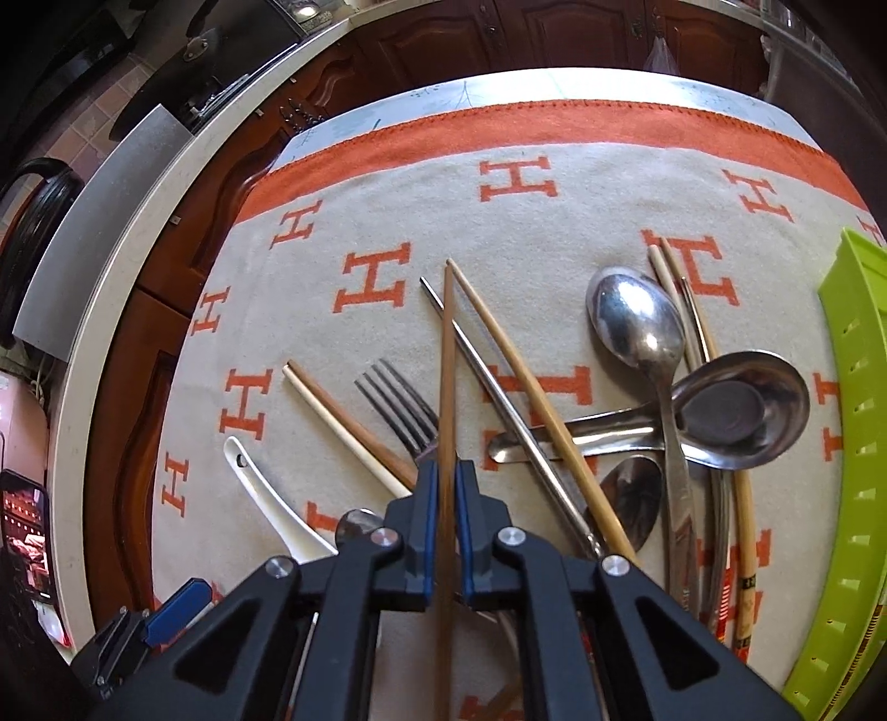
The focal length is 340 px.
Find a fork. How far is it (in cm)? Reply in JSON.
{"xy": [399, 404], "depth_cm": 15.5}
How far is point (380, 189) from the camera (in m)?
0.214
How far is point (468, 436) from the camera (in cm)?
14.0
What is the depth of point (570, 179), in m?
0.167
